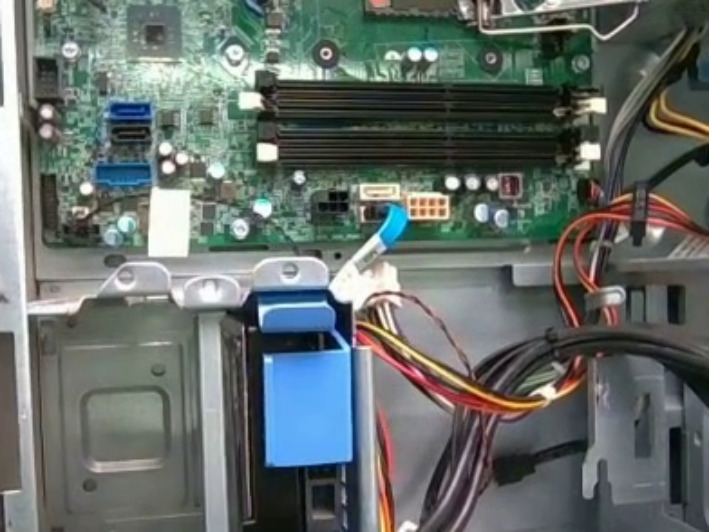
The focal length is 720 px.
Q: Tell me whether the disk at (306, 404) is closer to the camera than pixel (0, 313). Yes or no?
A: No.
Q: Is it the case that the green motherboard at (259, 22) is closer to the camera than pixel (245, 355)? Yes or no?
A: No.
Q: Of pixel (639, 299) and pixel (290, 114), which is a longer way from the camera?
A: Pixel (639, 299).
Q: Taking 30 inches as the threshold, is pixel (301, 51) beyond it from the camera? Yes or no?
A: No.
